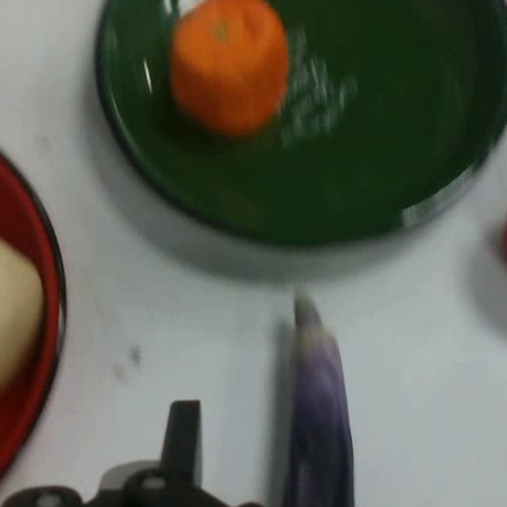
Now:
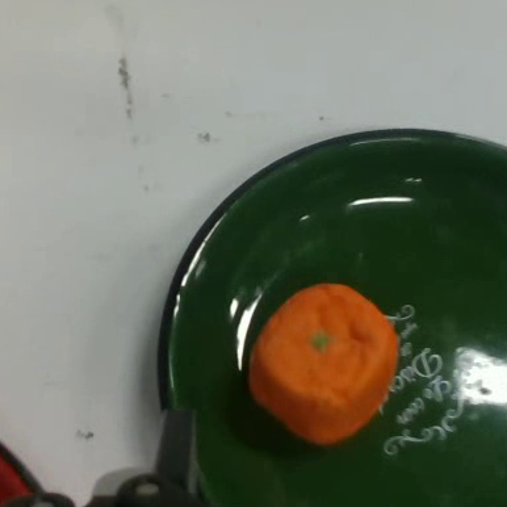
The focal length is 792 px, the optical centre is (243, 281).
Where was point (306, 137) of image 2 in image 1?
out of view
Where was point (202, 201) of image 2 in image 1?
out of view
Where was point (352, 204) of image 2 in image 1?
out of view
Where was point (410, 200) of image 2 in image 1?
out of view
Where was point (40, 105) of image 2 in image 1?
out of view
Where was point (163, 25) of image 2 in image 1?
out of view
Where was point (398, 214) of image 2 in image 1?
out of view
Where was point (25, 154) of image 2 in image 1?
out of view
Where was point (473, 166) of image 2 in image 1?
out of view
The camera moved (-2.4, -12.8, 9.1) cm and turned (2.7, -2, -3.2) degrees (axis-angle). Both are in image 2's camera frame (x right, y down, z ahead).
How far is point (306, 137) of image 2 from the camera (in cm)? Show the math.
In image 1: out of view, so can't triangulate
Depth by eye ≈ 41.2 cm
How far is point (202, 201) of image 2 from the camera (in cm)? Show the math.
In image 1: out of view, so can't triangulate
Depth by eye ≈ 39.8 cm
